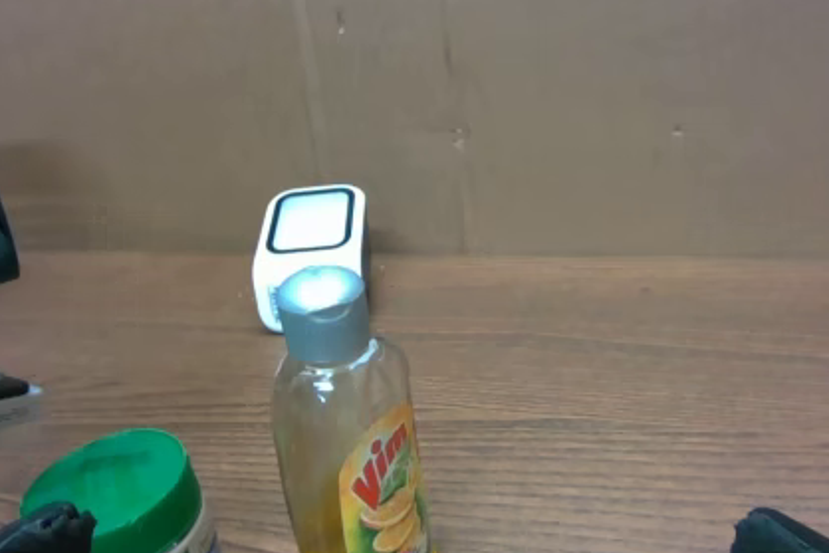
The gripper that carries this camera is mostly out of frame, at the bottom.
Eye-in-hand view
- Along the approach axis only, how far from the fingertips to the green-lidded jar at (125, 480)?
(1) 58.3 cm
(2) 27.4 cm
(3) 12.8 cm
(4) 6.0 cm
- 3
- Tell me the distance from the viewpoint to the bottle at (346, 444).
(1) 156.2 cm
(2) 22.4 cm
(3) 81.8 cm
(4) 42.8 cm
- 2
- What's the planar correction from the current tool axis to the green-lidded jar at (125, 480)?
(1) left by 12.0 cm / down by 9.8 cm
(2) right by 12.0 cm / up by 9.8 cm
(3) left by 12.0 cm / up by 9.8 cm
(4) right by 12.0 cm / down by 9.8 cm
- 1
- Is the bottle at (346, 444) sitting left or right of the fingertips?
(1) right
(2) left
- 2
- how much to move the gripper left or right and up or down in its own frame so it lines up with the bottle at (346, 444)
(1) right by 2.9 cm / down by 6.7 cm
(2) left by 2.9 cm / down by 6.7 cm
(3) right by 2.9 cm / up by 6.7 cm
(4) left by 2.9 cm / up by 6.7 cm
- 2
